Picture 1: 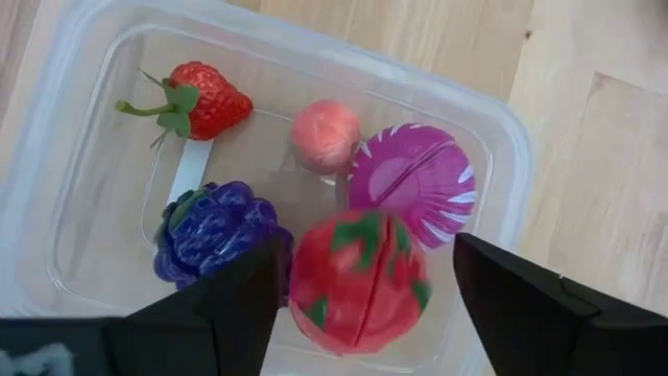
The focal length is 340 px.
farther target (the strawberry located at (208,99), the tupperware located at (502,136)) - the tupperware
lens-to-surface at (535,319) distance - 6.7 cm
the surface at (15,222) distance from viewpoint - 15.1 cm
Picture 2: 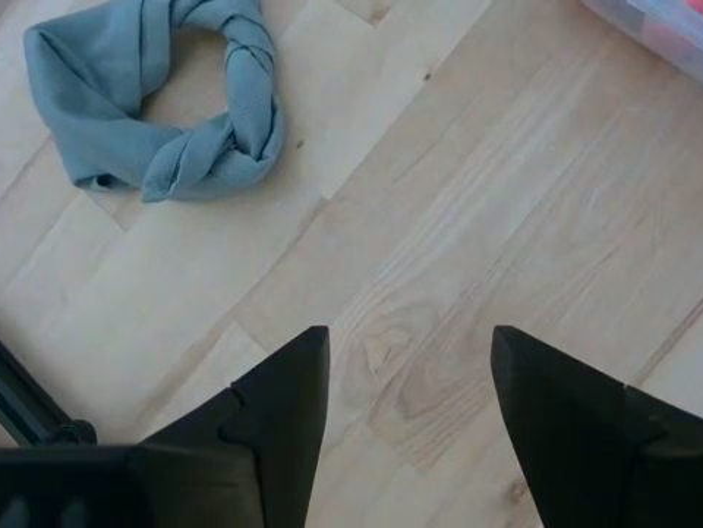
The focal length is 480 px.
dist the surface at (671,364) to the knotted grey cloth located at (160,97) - 33.5 cm
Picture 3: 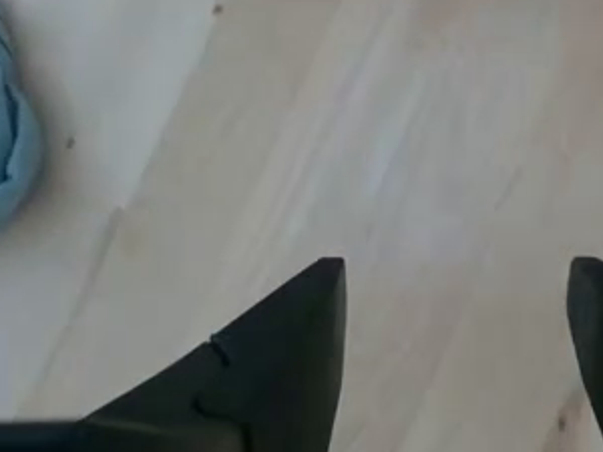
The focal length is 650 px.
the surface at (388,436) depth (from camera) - 24.4 cm
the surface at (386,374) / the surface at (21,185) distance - 15.9 cm
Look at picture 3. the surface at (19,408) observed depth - 29.0 cm
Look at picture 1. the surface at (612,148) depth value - 19.3 cm
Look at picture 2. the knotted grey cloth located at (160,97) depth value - 31.0 cm
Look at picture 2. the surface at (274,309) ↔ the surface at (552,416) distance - 22.0 cm
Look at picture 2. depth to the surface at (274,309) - 28.1 cm
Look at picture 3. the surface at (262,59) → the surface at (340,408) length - 14.1 cm
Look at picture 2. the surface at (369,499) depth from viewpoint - 25.9 cm
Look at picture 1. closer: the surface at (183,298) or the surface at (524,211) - the surface at (183,298)
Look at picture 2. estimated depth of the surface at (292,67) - 29.4 cm
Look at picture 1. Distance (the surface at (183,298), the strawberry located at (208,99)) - 9.2 cm
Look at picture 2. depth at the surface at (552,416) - 7.5 cm
